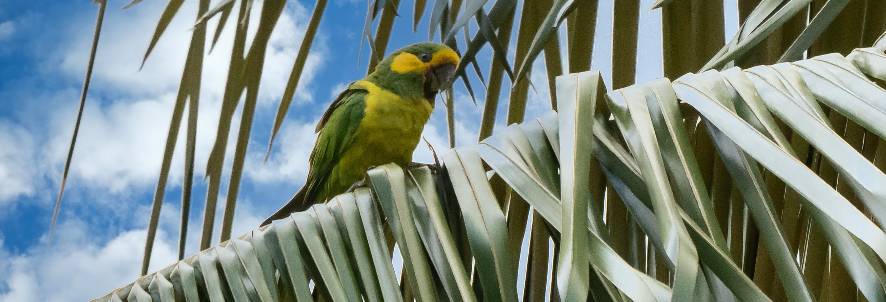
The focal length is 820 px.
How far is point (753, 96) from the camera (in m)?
0.502
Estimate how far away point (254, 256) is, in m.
0.581
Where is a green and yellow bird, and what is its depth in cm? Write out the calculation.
Pixel: (375, 121)
Endpoints: (265, 224), (447, 47)
Apparent size = √((447 - 265)² + (224 - 47)²) = 254 px
Actual size ≈ 31.0 cm
Depth = focal length · actual size / apparent size = 820 · 31.0 / 254 = 100.1 cm
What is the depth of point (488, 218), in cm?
50.8
